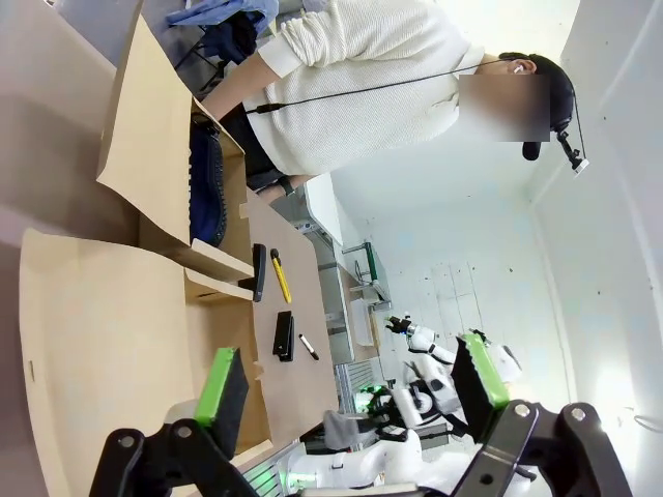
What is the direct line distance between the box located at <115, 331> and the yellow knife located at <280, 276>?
Around 2.2 feet

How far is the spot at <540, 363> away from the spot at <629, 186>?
Around 6.2 feet

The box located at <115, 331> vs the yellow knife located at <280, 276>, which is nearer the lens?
The box

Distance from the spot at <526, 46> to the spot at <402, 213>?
Around 7.2 feet

